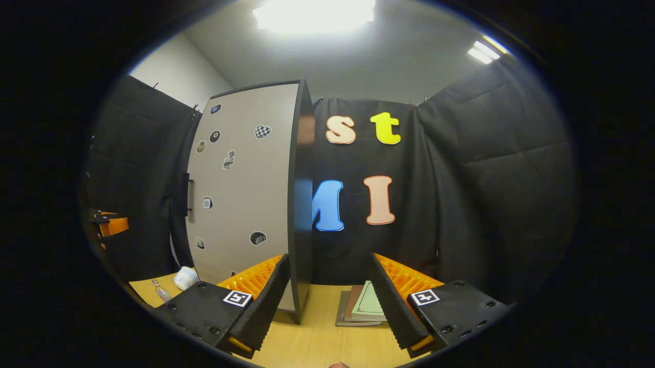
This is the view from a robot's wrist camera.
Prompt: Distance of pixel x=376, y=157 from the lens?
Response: Approximately 99.8 centimeters.

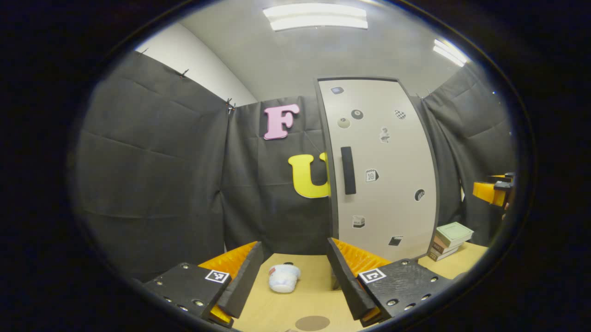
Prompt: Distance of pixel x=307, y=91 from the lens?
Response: Approximately 253.3 centimeters.

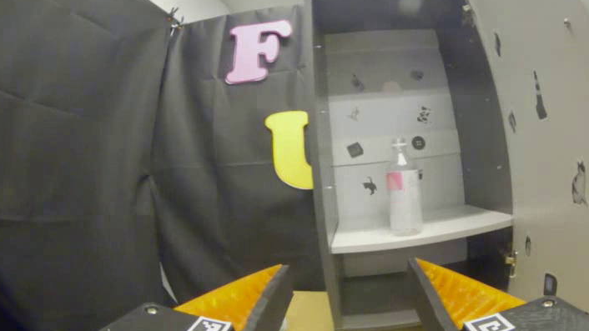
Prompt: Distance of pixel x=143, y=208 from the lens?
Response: Approximately 96.3 centimeters.

